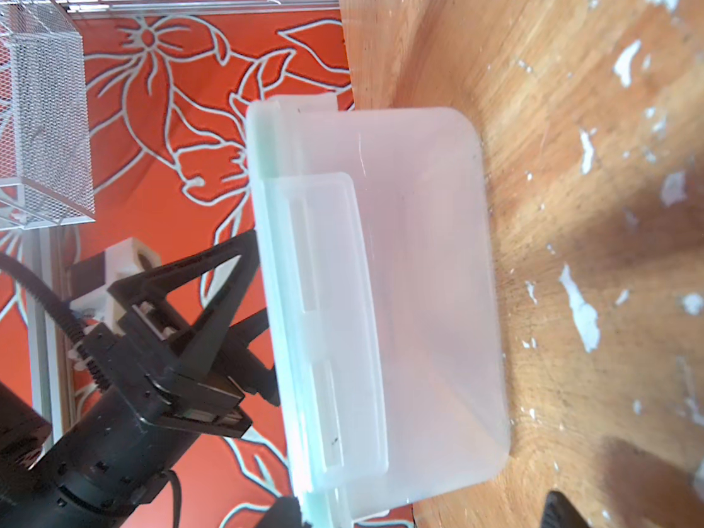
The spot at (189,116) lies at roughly 66.4 cm from the camera.
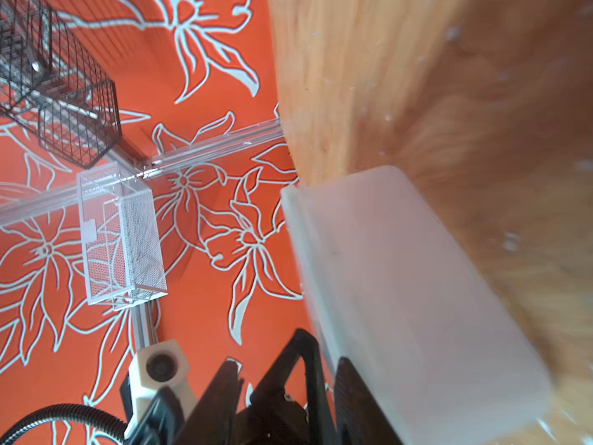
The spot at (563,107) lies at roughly 7.5 cm from the camera.
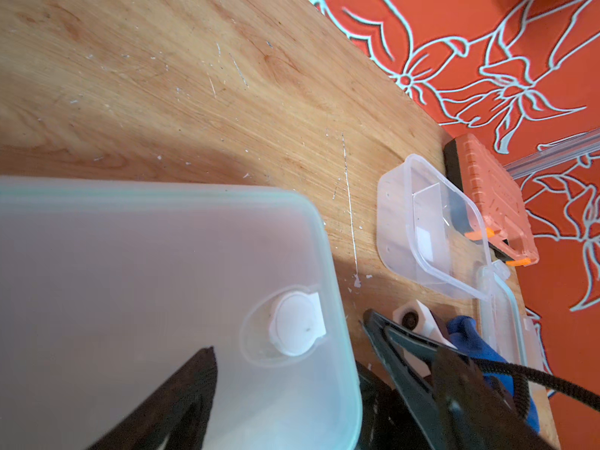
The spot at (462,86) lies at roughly 48.9 cm from the camera.
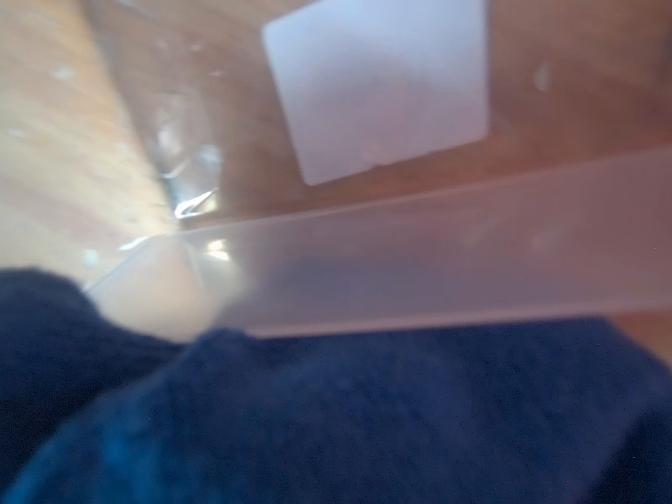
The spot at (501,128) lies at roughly 7.8 cm from the camera.
